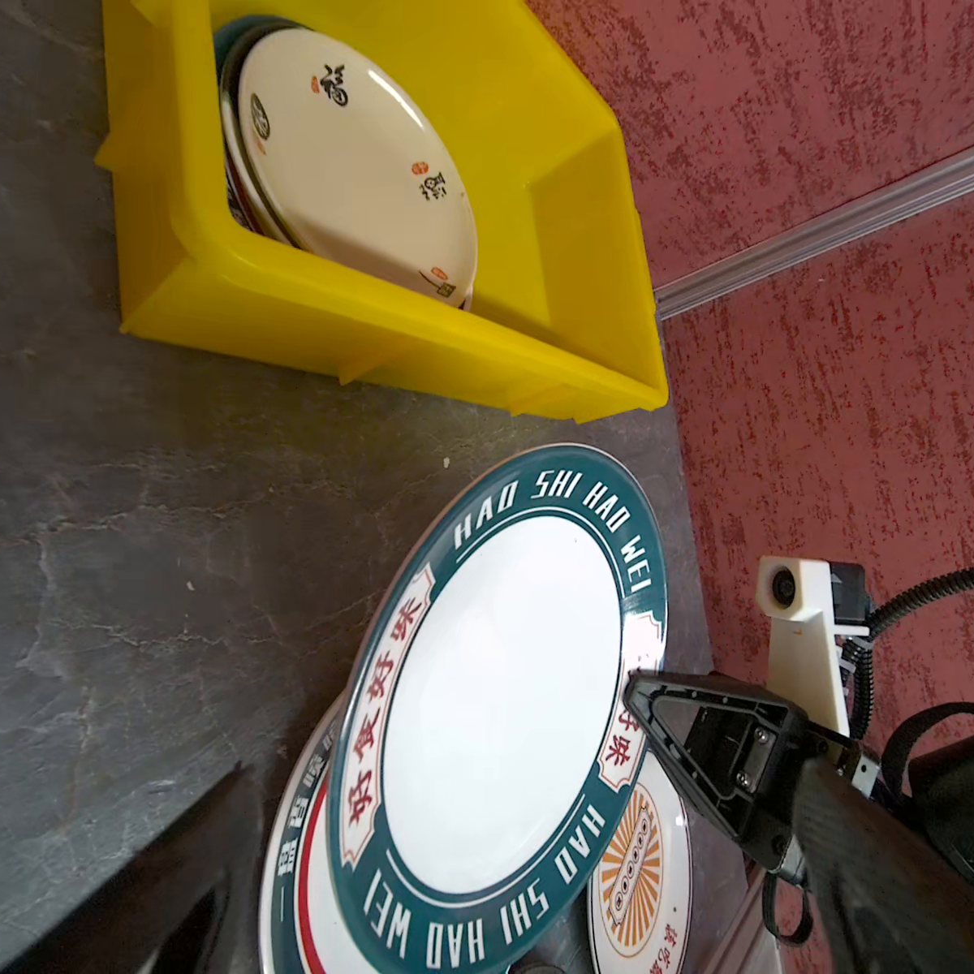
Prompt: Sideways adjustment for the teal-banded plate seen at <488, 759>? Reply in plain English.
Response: The lateral move that lines the hand up with the teal-banded plate seen at <488, 759> is 0.015 metres to the left.

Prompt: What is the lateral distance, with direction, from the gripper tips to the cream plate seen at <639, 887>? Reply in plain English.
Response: For the fingers to line up with the cream plate seen at <639, 887>, the hand should shift 0.090 metres to the right.

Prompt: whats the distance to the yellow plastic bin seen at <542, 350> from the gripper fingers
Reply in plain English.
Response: Measured from the fingertips, the yellow plastic bin seen at <542, 350> is 0.233 metres away.

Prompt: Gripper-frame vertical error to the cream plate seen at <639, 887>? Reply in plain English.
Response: In the wrist camera image, the vertical offset of the cream plate seen at <639, 887> from the gripper's pointing line is 0.386 metres down.

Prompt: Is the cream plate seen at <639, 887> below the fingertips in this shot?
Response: Yes.

